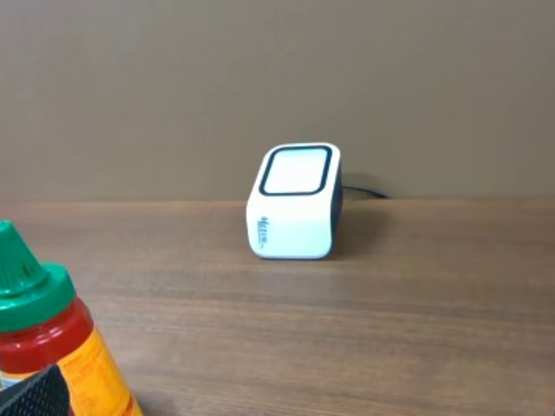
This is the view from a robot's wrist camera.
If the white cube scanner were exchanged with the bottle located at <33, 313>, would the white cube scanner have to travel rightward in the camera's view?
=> No.
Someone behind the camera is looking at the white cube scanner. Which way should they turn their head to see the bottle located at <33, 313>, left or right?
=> Left.
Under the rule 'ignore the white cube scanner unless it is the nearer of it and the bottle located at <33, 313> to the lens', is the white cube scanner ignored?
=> Yes.
